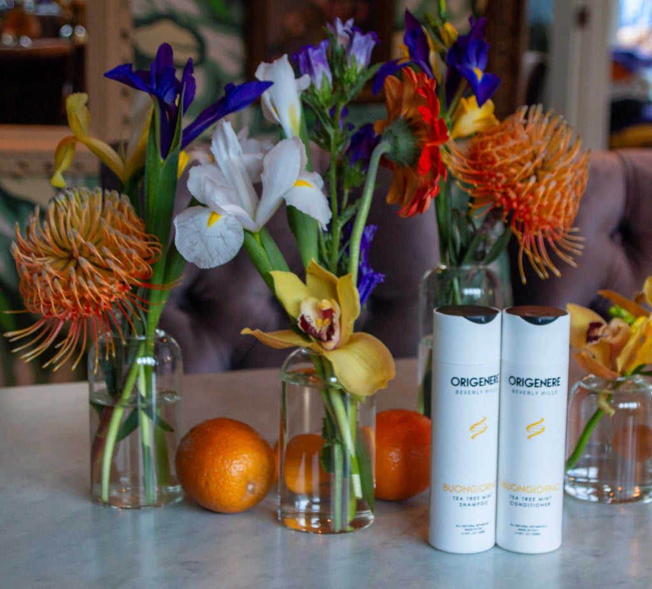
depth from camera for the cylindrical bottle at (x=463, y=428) 84.8 centimetres
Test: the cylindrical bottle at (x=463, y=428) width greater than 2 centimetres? Yes
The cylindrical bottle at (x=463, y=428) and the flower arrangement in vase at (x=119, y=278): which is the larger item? The flower arrangement in vase
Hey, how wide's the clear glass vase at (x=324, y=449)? 7.3 centimetres
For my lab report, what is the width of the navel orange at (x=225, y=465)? 7.9 centimetres
